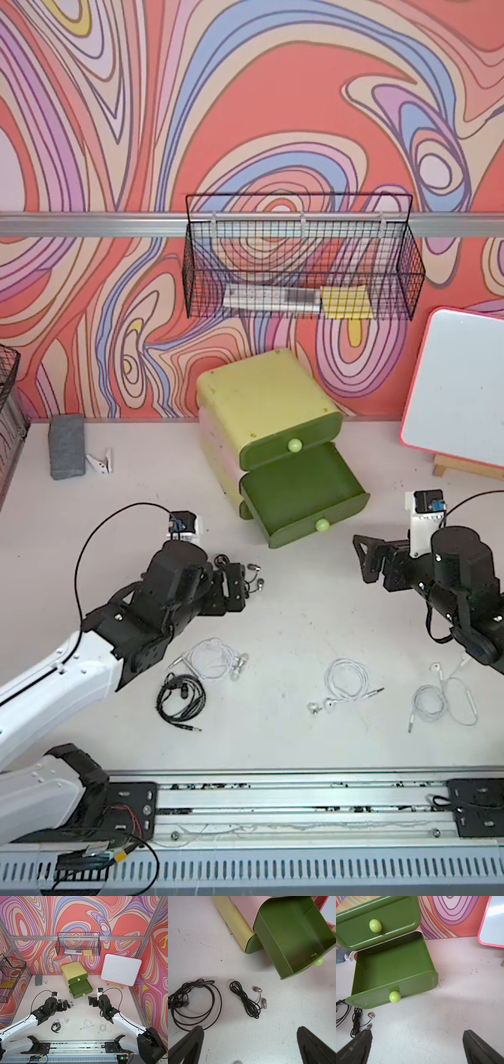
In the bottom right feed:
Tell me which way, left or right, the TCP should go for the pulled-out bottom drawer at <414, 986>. left
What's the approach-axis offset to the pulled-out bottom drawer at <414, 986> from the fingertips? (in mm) ~122 mm
